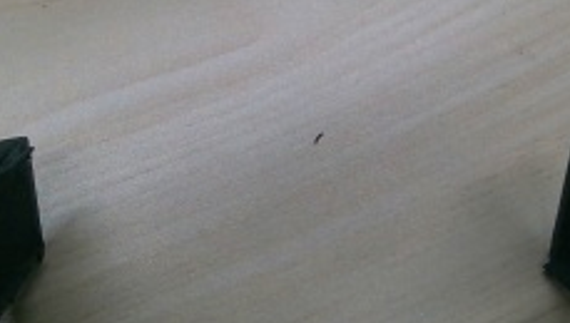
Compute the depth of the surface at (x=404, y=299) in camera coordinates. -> 9.7 centimeters.
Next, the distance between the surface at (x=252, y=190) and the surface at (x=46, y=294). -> 4.1 centimeters.
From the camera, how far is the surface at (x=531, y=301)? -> 9.8 centimeters.
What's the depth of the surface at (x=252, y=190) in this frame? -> 10.3 centimeters.
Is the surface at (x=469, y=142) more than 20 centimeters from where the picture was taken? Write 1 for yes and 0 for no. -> 0
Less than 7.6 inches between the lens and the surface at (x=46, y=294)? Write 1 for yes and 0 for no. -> 1
